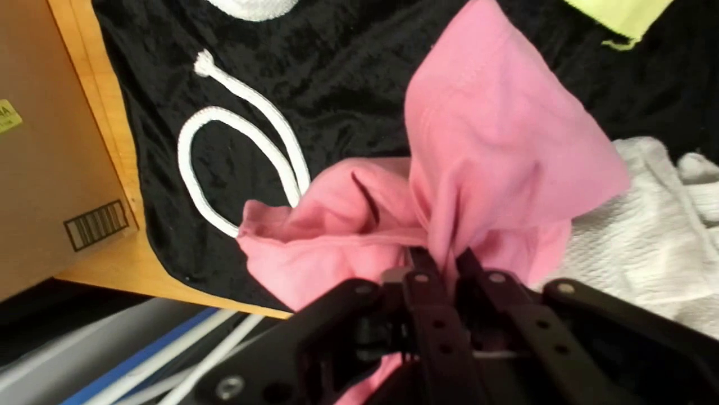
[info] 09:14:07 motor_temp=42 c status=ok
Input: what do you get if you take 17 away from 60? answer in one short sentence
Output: taking 17 away from 60 leaves 43.
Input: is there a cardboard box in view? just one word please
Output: yes
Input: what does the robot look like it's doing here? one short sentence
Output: it seems to be picking up or moving a piece of pink cloth.
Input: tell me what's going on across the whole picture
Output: a black gripper is holding a crumpled pink cloth over a dark, velvety fabric spread on a wooden surface. a looped white rope and some whitish cloths lie around it, with a bit of something yellow-green at the top. a cardboard box sits off to the left.
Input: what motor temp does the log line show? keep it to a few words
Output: 42 c
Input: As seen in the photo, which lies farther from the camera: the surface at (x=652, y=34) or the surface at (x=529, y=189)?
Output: the surface at (x=652, y=34)
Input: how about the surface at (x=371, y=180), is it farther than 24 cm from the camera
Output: nope
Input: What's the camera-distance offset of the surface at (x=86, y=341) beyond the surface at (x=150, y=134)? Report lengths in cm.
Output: 60.5 cm
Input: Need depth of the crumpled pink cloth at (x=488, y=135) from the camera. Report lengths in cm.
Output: 14.5 cm
